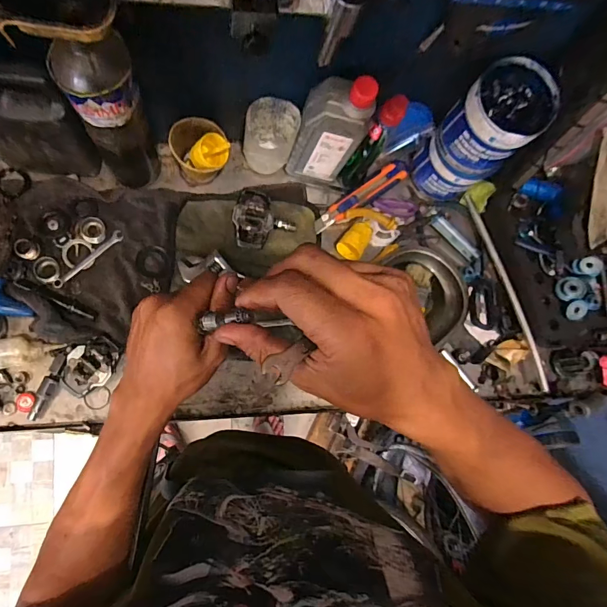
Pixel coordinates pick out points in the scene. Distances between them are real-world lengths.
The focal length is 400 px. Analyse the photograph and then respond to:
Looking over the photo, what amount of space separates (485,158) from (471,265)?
0.168m

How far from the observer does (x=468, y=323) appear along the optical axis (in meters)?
0.660

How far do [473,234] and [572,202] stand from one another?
127mm

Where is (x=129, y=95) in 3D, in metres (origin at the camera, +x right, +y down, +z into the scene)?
(-0.178, -0.210, 0.397)

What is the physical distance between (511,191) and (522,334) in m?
0.221

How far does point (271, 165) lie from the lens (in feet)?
2.046

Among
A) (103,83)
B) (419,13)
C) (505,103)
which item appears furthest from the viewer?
(505,103)

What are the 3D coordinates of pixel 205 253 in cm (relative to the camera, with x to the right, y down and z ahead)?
(-14.9, -7.3, 58.3)

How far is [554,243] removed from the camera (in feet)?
2.135

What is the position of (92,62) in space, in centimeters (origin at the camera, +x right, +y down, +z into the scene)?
(-19.6, -22.1, 36.0)

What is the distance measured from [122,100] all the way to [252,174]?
0.822 ft

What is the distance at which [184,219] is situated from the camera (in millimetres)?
589

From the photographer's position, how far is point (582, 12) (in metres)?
0.474

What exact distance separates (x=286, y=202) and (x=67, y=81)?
329 millimetres

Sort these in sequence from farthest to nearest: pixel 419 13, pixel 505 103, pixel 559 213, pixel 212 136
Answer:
pixel 559 213, pixel 505 103, pixel 212 136, pixel 419 13

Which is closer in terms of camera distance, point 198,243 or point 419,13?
point 419,13

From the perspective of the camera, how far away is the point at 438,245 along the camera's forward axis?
2.281 ft

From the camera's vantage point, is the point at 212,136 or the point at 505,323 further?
the point at 505,323

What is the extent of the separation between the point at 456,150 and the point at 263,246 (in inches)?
11.40

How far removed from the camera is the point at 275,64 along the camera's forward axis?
1.694 ft

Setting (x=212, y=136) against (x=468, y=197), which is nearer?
(x=212, y=136)

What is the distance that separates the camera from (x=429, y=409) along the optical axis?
26.1cm

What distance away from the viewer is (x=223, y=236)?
0.591 meters
